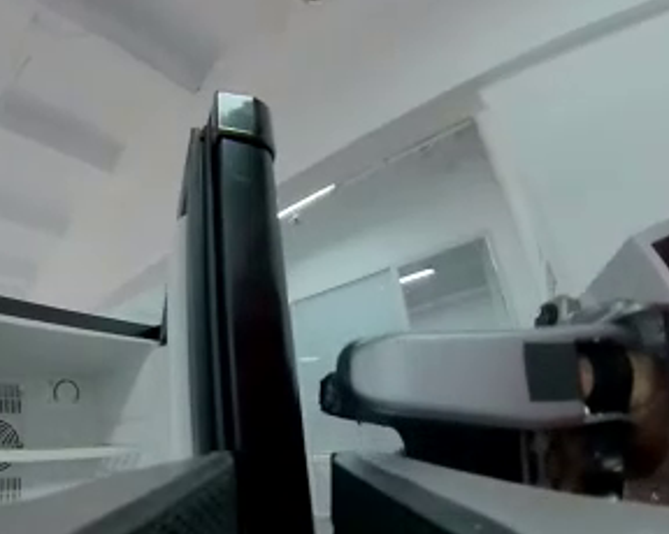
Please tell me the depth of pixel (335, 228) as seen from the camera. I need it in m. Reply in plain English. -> Measured from the camera, pixel (335, 228) is 4.06 metres away.
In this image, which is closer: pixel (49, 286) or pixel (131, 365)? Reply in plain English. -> Between pixel (49, 286) and pixel (131, 365), the one that comes first in depth is pixel (131, 365).
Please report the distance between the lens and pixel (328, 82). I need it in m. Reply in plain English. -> Measured from the camera, pixel (328, 82) is 1.76 metres away.
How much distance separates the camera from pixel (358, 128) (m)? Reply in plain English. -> Looking through the camera, pixel (358, 128) is about 1.58 metres away.
